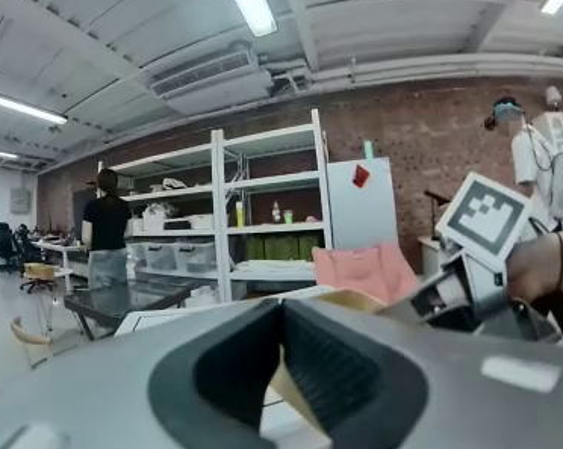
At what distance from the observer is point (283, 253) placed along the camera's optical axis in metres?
2.305

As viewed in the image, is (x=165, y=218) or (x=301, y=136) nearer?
(x=301, y=136)

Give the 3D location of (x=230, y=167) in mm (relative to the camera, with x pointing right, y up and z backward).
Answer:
(-649, 727, -2801)

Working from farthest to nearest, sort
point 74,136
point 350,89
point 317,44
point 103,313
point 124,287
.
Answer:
point 74,136, point 350,89, point 317,44, point 124,287, point 103,313

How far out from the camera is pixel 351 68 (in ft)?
6.535

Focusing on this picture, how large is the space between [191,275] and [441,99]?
3.459 metres

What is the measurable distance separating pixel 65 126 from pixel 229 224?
12.492 feet

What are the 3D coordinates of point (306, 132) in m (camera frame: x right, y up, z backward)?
(0.236, 0.848, -1.982)

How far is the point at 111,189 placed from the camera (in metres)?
1.676

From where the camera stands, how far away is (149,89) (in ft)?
7.449

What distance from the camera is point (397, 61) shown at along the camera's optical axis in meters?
1.937

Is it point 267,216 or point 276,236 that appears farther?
point 267,216

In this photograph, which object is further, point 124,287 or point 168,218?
point 168,218

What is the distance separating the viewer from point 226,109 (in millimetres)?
2693

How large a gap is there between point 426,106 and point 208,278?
3200mm

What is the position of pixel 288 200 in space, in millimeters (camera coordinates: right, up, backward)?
(80, 277, -2618)

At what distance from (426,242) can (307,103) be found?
2077mm

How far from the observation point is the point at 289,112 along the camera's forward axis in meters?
2.620

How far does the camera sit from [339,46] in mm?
2069

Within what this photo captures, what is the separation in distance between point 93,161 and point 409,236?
18.351ft

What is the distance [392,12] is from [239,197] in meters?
2.648

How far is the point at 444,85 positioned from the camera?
211.2 centimetres

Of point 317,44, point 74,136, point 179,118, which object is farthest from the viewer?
point 74,136
